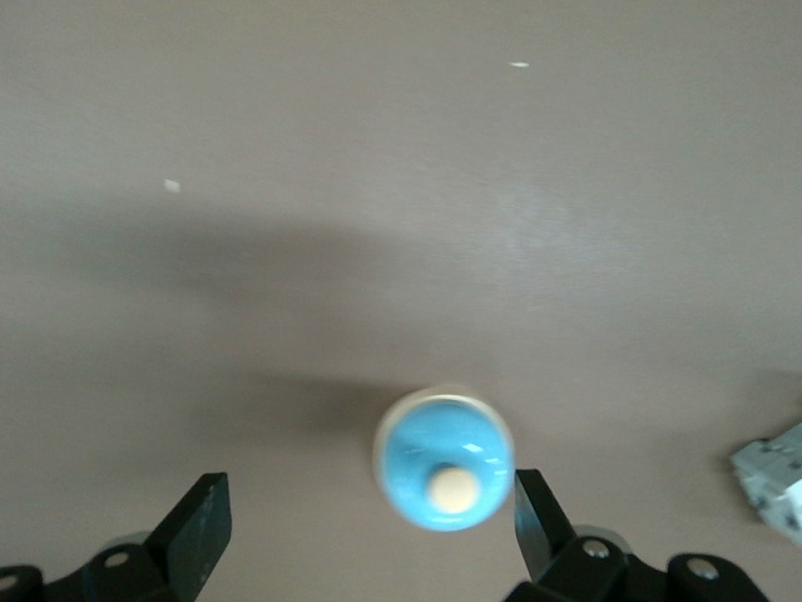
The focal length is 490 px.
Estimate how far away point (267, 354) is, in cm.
22.9
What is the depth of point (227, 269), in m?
0.224
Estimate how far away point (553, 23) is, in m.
0.216
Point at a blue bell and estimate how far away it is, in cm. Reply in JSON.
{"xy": [445, 459], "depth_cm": 20.2}
